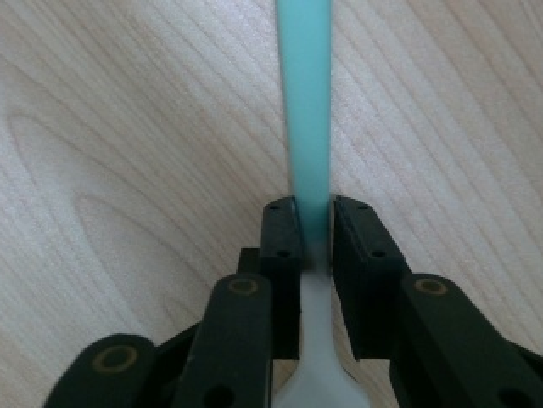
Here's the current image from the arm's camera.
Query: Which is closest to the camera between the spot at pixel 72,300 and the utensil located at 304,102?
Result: utensil located at 304,102
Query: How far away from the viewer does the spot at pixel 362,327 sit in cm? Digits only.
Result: 7.6
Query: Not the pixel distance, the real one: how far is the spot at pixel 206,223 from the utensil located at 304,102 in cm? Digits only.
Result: 4.6
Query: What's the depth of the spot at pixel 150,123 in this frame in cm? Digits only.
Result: 10.5
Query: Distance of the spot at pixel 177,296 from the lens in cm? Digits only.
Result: 11.4
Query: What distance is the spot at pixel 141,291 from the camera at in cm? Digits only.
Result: 11.4
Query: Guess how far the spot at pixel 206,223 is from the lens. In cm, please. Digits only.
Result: 11.0
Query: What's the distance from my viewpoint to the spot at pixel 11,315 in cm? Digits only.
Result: 11.5
